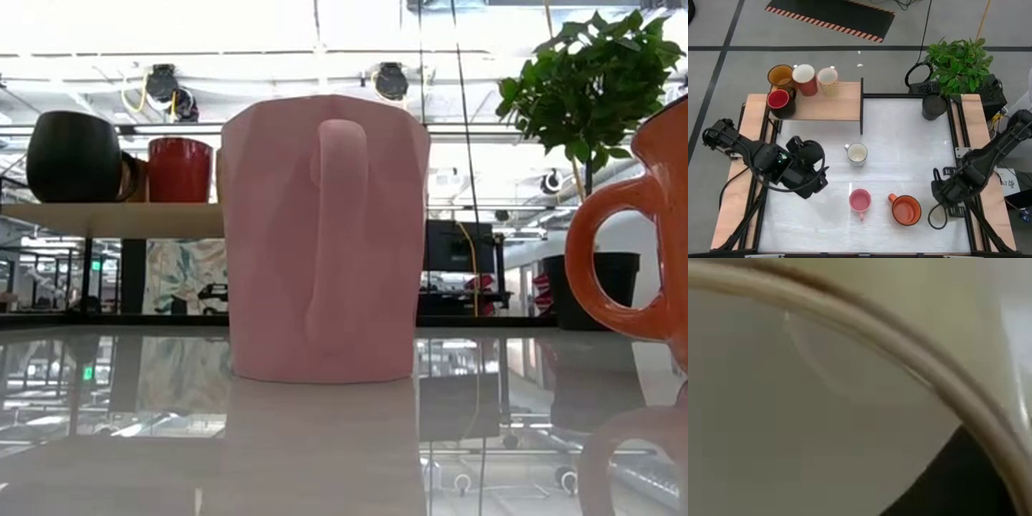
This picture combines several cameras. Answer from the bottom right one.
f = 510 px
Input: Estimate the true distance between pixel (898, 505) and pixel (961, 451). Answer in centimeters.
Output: 2.0 cm
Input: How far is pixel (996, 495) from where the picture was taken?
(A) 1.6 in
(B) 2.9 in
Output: (B)
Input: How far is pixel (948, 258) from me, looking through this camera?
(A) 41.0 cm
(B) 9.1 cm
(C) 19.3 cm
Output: (C)
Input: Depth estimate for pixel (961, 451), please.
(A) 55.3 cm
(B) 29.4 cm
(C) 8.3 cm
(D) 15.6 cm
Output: (C)
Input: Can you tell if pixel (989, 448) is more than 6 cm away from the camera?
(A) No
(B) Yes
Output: (B)
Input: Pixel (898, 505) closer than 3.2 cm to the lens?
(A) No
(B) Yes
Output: (A)
